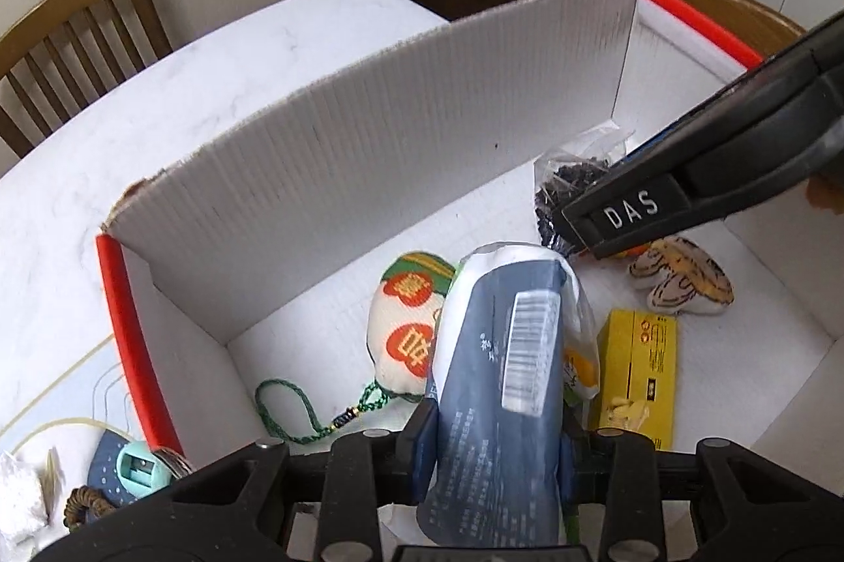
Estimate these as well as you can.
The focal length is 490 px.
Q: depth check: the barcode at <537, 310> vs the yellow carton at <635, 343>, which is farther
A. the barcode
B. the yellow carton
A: B
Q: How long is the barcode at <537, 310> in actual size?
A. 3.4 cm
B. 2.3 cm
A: A
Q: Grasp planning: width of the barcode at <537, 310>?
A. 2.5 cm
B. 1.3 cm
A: B
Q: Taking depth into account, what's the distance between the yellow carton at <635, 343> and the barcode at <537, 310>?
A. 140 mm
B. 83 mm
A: B
